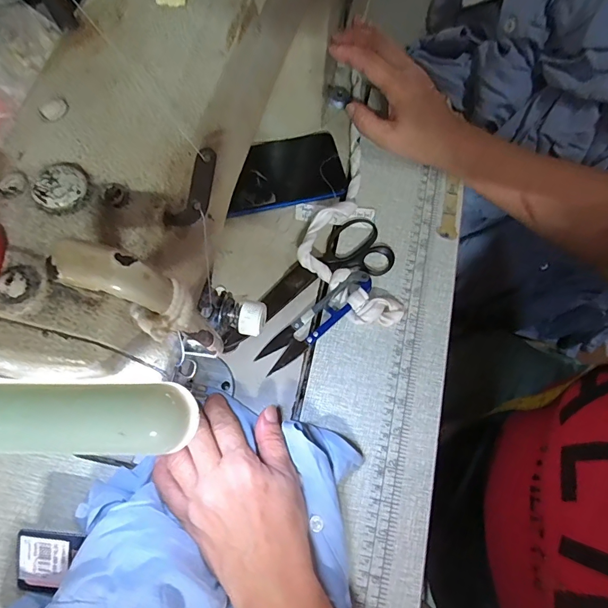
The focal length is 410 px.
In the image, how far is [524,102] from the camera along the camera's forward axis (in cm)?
43.1

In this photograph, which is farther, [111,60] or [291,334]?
[291,334]

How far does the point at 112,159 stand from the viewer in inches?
6.07

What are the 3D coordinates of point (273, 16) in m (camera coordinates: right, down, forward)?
(-0.016, -0.151, 0.224)

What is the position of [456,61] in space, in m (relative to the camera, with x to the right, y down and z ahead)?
(0.161, -0.253, 0.438)

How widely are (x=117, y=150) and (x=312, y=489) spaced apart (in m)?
0.247

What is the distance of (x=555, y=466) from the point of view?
28.7 cm

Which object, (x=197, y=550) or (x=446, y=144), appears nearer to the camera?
(x=197, y=550)

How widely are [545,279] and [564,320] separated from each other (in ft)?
0.200

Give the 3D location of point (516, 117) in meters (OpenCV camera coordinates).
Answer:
(0.223, -0.194, 0.433)

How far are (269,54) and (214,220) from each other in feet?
0.332

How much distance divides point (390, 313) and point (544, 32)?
0.315 metres

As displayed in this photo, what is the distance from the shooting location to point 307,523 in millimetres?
277

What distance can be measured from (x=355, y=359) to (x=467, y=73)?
329 mm

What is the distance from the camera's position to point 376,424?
32.7 centimetres

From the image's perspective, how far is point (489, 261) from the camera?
554 mm

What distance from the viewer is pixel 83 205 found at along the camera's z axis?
0.146 metres

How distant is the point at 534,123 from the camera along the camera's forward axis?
0.426 metres

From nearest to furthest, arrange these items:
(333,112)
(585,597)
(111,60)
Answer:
(111,60) < (585,597) < (333,112)

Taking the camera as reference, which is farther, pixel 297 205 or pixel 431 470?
pixel 297 205

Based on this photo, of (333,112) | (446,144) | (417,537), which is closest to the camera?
(417,537)

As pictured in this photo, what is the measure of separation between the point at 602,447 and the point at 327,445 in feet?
0.603

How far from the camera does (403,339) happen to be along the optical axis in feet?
1.161
